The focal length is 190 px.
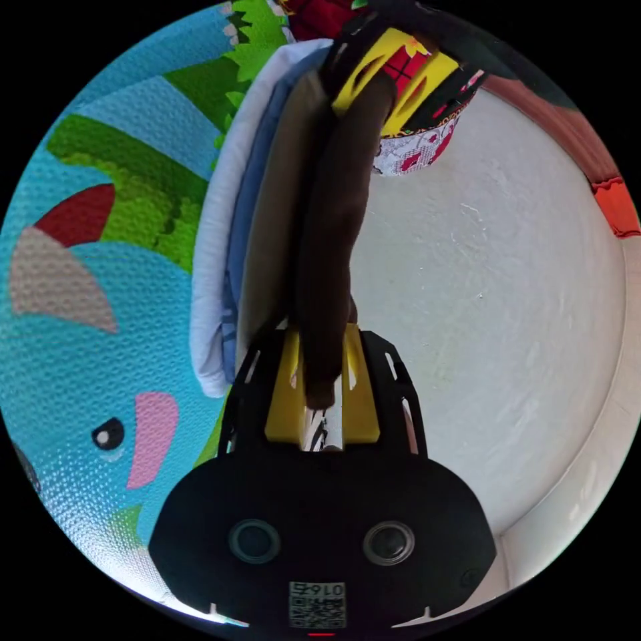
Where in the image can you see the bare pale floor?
(494, 300)

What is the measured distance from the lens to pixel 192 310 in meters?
0.086
